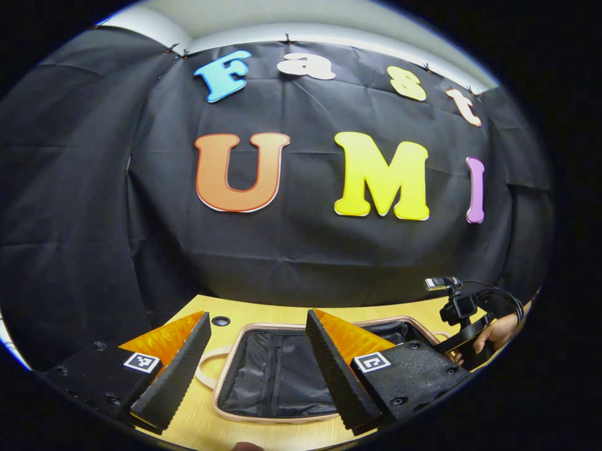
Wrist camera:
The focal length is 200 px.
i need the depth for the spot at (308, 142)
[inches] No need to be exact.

21 inches

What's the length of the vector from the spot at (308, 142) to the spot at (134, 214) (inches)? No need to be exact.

24 inches

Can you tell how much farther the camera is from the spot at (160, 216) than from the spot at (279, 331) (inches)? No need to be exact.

5 inches

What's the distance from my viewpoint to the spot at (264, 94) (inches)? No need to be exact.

21 inches

